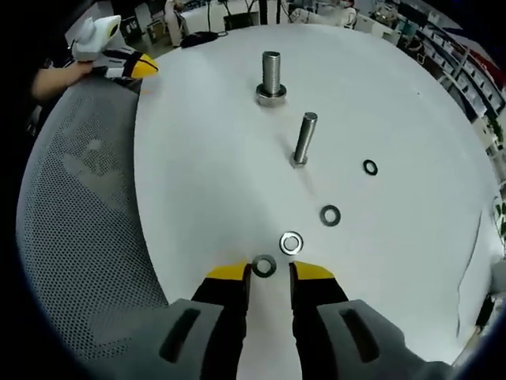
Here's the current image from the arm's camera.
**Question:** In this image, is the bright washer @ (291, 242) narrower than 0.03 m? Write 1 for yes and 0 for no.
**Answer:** 1

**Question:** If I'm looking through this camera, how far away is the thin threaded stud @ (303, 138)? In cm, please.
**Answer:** Approximately 11.9 cm

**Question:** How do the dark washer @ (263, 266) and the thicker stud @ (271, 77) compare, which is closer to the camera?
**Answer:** The dark washer

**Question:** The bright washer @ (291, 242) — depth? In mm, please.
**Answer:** Approximately 130 mm

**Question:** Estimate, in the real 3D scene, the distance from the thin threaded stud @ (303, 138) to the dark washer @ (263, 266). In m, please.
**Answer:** Approximately 0.104 m

